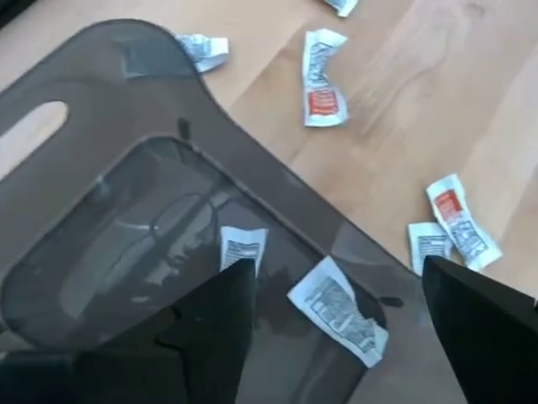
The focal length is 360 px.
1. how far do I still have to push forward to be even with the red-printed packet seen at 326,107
129 mm.
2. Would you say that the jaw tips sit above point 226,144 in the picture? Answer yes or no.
No.
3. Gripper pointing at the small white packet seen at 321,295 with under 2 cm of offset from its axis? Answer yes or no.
No.
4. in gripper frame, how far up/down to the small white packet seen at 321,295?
Down: 58 mm.
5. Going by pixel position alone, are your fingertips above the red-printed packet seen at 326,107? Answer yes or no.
No.
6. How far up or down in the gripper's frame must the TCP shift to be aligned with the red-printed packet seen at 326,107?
Up: 37 mm.
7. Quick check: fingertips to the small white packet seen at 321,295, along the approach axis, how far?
72 mm.
